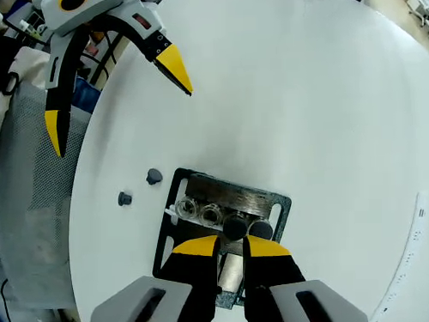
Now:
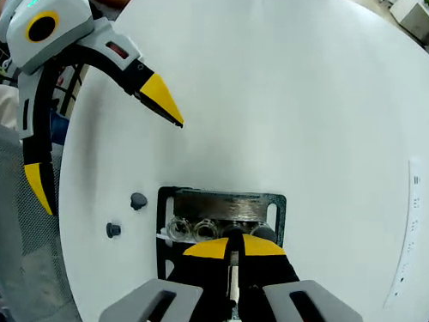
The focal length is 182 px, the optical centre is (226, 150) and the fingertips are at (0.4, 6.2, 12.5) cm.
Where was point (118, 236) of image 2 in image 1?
[128, 206]
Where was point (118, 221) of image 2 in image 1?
[131, 192]
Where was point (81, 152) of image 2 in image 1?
[107, 121]
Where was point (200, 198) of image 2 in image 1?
[212, 185]
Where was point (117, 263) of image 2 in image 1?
[122, 230]
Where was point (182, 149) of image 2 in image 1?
[201, 134]
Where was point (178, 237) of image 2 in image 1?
[184, 215]
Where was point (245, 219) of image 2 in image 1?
[249, 211]
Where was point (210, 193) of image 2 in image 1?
[222, 182]
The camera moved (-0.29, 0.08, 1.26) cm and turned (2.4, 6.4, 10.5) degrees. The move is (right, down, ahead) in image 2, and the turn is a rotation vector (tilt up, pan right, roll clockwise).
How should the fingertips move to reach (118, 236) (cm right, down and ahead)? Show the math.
Match in image 1: (128, 206)
Lens distortion: too large to triangulate
Estimated depth ≈ 17.6 cm
Right of the camera ≈ -13.2 cm
Down from the camera ≈ 10.5 cm
From the fingertips = (right, down, depth) - fingertips = (-13.2, 10.5, 17.6) - (0.4, 6.2, 12.5) = (-13.6, 4.3, 5.1) cm
Between the fingers? no
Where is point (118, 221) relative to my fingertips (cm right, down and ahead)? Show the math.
Match in image 1: (131, 192)
Lens distortion: too large to triangulate
Estimated depth ≈ 18.0 cm
Right of the camera ≈ -13.1 cm
Down from the camera ≈ 8.6 cm
From the fingertips = (right, down, depth) - fingertips = (-13.1, 8.6, 18.0) - (0.4, 6.2, 12.5) = (-13.5, 2.4, 5.5) cm
Between the fingers? no
